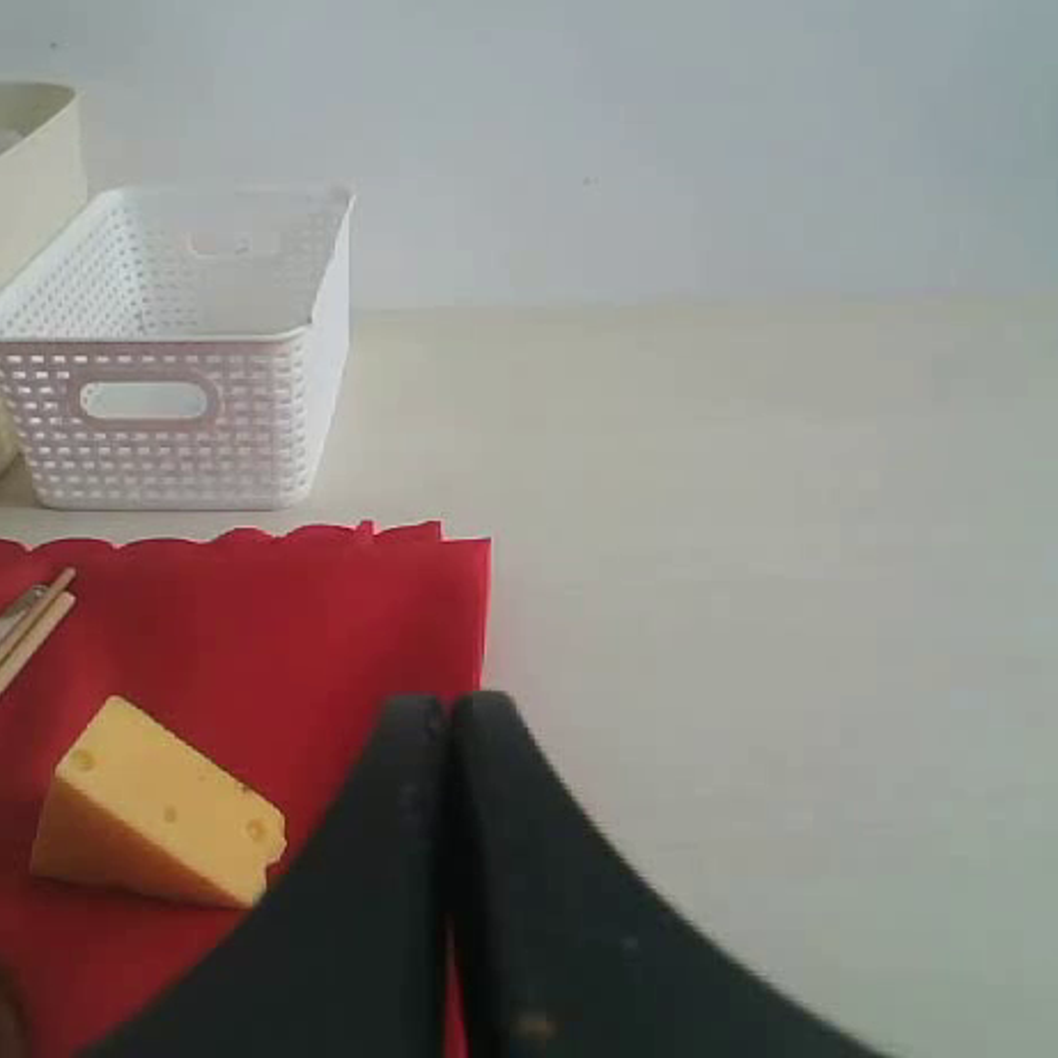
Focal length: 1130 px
i need the depth for the cheese located at (157,804)
A) 33 centimetres
B) 16 centimetres
Answer: A) 33 centimetres
The length of the cheese located at (157,804) is what?
A) 15 centimetres
B) 4 centimetres
C) 2 centimetres
D) 7 centimetres
Answer: D) 7 centimetres
